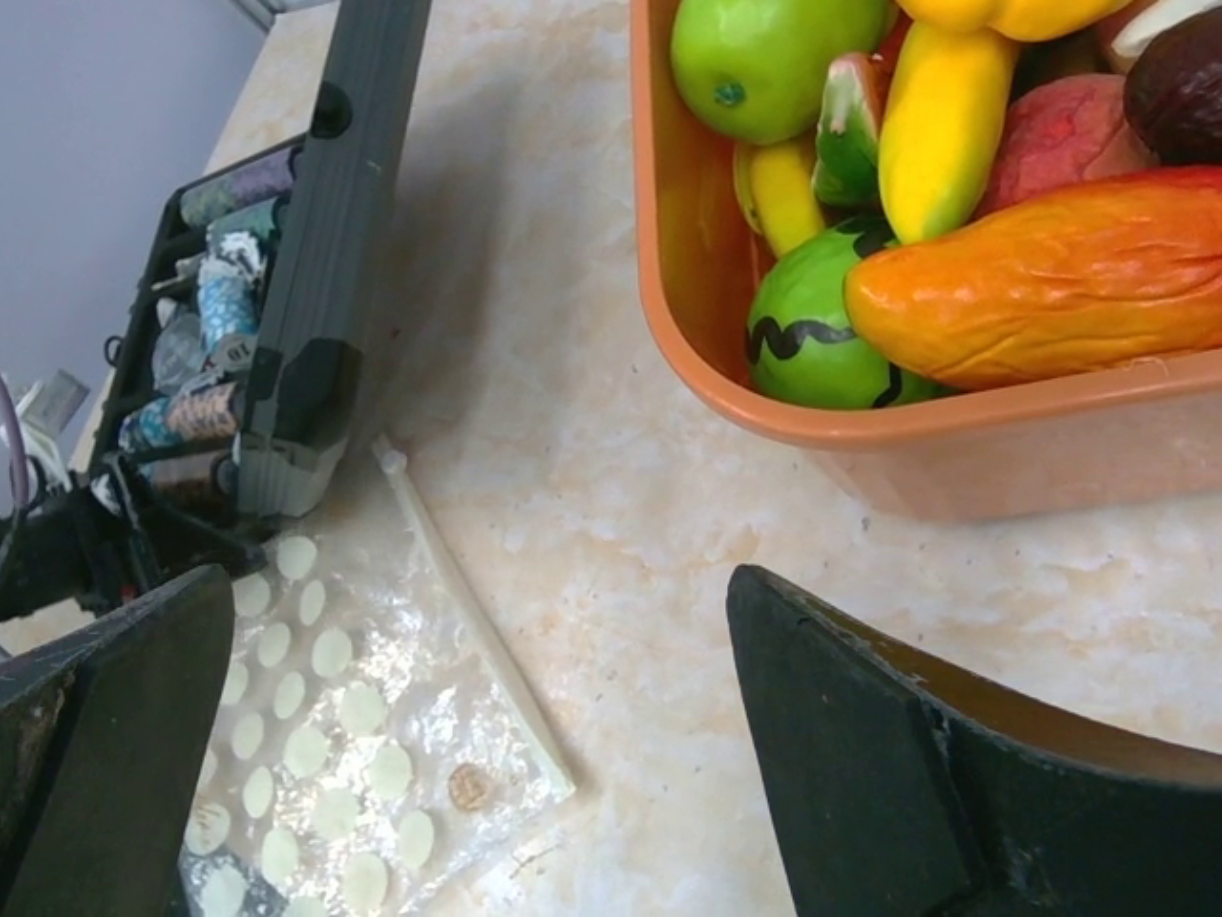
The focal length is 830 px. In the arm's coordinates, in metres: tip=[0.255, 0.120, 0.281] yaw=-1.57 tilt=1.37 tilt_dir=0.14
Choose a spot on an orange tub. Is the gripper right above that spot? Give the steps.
Orange tub: at (1146, 430)
Spot straight below the gripper: (830, 746)
Error right in the picture: about 0.124 m
Error up in the picture: about 0.061 m
Picture right, in the arm's axes = (cos(yaw), sin(yaw)) = (cos(-1.57), sin(-1.57)) = (0.001, -1.000)
Picture up, in the arm's axes = (-sin(yaw), cos(yaw)) = (1.000, 0.001)
Move = error right * picture right + error up * picture up = 0.124 * (0.001, -1.000) + 0.061 * (1.000, 0.001) = (0.061, -0.124) m
Target = tip + move = (0.255, 0.120) + (0.061, -0.124) = (0.316, -0.004) m
Distance to move = sqrt(0.061^2 + (-0.124)^2) = 0.138 m
Lined up (within 0.02 m)? 0.138 >= 0.02, so no
